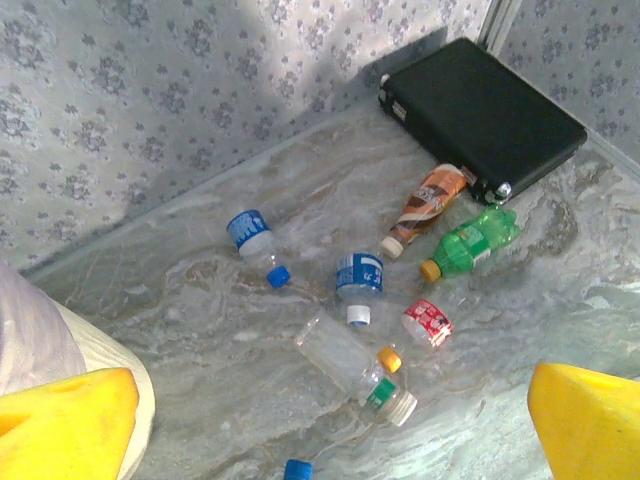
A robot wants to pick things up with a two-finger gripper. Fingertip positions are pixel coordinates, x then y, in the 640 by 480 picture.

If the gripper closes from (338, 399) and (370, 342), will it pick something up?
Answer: Yes

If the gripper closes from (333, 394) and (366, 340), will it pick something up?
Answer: Yes

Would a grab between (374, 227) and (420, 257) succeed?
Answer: No

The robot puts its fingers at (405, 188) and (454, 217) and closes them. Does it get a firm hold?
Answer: Yes

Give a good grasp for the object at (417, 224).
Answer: [[400, 201], [440, 227]]

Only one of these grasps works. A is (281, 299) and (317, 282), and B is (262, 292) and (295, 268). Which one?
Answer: B

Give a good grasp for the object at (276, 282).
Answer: [[260, 294], [298, 268]]

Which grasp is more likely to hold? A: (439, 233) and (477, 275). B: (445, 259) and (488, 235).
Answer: A

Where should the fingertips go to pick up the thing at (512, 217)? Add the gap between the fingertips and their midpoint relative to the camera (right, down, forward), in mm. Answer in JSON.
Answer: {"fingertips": [[449, 227], [486, 267]], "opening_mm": 79, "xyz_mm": [207, 9, 567]}

